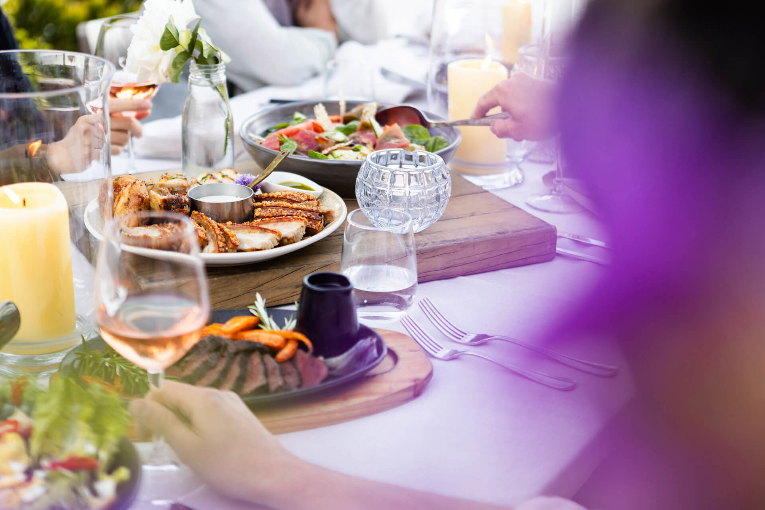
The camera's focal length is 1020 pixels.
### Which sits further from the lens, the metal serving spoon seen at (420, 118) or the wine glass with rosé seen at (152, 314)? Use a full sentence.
Measured from the camera, the farther of the wine glass with rosé seen at (152, 314) and the metal serving spoon seen at (420, 118) is the metal serving spoon.

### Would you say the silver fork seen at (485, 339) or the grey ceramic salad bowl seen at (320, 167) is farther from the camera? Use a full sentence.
Comparing the grey ceramic salad bowl seen at (320, 167) and the silver fork seen at (485, 339), the more distant object is the grey ceramic salad bowl.

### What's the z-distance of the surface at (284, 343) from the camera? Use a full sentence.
The surface at (284, 343) sits 83.5 cm from the camera.

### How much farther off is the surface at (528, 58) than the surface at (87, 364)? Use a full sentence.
Along the optical axis, the surface at (528, 58) is offset behind the surface at (87, 364) by 42.3 cm.

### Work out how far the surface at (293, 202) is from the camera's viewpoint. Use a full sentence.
The camera is separated from the surface at (293, 202) by 104.9 cm.

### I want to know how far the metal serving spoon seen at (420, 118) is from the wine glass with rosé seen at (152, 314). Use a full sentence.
The actual distance between the metal serving spoon seen at (420, 118) and the wine glass with rosé seen at (152, 314) is close to 61.5 cm.

